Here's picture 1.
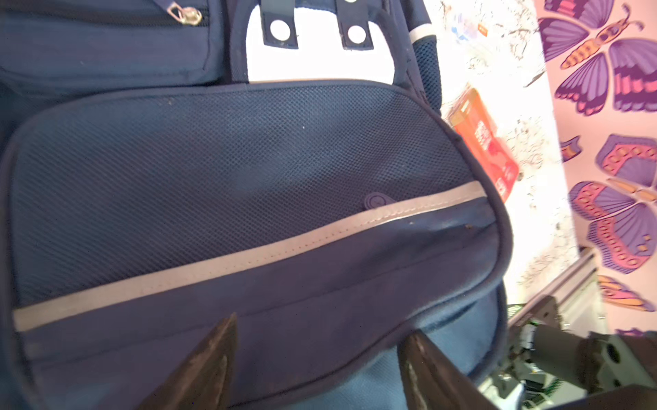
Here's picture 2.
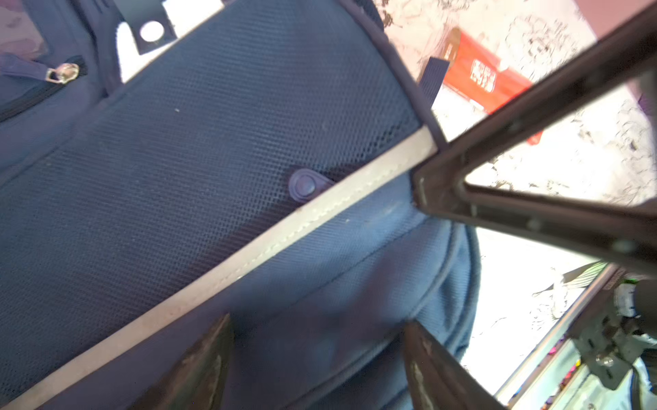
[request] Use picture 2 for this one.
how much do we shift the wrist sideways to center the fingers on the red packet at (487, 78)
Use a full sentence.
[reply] The lateral offset of the red packet at (487, 78) from the gripper fingertips is 22.4 centimeters to the right.
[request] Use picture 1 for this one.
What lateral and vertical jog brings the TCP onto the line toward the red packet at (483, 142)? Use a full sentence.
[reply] You point straight at the red packet at (483, 142) after moving 26.0 centimeters to the right and 0.5 centimeters up.
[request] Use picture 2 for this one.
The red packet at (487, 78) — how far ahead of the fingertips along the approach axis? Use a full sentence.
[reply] Looking down the gripper's axis, the fingertips are behind the red packet at (487, 78) by 26.4 centimeters.
